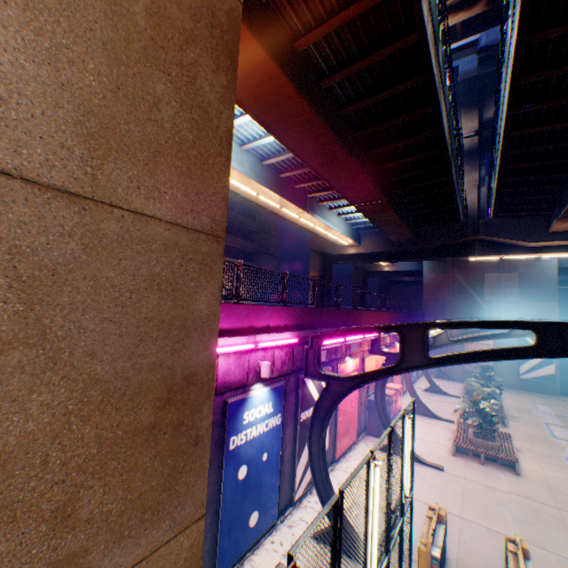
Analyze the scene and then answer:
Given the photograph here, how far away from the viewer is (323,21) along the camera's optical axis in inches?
325

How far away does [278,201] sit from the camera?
1855 centimetres

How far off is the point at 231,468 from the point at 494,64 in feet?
120

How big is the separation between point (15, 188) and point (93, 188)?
231mm

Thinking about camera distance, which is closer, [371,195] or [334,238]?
[371,195]

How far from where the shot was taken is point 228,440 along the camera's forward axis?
24.2 feet

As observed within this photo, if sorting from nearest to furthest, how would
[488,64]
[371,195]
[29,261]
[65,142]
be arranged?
[29,261] < [65,142] < [371,195] < [488,64]

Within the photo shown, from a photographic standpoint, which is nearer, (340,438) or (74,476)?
(74,476)

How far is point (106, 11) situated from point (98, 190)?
0.72 metres

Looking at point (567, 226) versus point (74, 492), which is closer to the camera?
point (74, 492)

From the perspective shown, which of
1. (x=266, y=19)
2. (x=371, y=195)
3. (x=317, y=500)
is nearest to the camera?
(x=266, y=19)

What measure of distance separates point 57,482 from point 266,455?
8.97 meters

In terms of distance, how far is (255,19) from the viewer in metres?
7.27

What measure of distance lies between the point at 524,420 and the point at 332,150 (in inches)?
906

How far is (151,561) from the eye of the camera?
4.24 ft

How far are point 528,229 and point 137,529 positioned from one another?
29.1 metres

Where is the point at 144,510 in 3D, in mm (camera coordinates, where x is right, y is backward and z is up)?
(-622, -1264, -1009)

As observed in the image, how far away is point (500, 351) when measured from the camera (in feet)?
22.1

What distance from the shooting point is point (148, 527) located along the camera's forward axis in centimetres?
128

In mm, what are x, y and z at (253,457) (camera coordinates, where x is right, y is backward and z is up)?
(-884, -8203, -5012)

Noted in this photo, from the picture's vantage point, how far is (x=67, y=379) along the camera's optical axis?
1025 millimetres

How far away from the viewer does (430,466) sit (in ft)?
43.9

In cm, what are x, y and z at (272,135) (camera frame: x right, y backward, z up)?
(-44, -1129, 591)
